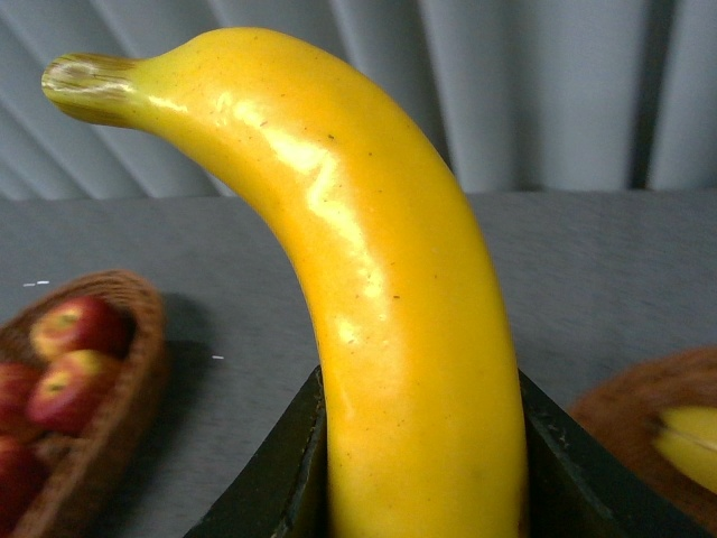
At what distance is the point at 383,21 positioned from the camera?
0.374 m

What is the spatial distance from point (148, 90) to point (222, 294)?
0.403 meters

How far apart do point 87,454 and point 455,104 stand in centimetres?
39.9

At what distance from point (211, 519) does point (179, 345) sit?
1.376 ft

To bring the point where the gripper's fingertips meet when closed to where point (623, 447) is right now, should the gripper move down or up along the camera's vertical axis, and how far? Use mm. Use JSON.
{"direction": "down", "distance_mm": 63}

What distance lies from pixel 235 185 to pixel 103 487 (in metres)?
0.332

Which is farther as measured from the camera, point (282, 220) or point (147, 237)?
point (147, 237)

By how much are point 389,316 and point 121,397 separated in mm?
324

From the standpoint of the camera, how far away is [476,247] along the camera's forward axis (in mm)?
78

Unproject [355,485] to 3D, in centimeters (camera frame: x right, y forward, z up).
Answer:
(-0.1, 6.8, -3.2)

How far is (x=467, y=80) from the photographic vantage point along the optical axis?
37.6 centimetres

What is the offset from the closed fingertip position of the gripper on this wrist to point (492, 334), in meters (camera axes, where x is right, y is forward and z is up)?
(0.014, -0.027, 0.013)

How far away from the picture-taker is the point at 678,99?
33.6 cm

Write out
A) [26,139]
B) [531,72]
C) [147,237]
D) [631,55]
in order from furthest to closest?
[26,139], [147,237], [531,72], [631,55]

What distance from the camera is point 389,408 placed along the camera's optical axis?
6.7 centimetres

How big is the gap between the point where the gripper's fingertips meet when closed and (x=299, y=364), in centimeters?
29.0

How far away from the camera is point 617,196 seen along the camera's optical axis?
0.390 meters

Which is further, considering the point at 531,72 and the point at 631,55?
the point at 531,72

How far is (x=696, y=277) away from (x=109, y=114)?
14.28 inches

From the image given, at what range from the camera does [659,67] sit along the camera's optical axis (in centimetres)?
32.9

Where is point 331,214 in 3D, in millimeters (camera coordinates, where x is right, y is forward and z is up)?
(-5, 75, 10)

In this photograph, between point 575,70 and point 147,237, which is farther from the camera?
point 147,237

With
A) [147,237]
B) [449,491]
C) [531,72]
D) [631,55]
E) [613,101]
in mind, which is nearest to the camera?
[449,491]

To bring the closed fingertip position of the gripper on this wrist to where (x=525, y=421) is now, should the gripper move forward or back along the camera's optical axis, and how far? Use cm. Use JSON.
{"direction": "back", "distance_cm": 2.5}

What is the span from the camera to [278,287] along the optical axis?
1.499 ft

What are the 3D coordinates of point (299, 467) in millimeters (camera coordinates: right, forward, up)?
(-9, 69, -30)

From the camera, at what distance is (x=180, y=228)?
0.609 m
